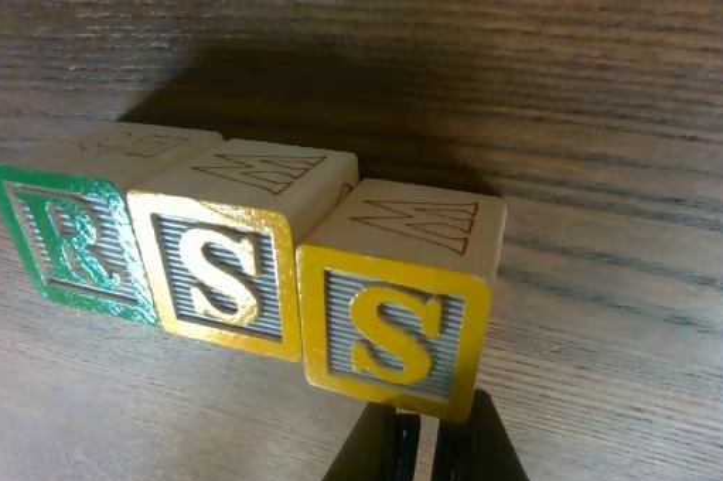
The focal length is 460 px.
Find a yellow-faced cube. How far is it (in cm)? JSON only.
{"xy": [398, 255], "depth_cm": 6.9}
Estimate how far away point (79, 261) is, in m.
0.088
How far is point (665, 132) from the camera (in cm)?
7.8
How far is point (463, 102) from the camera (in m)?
0.084
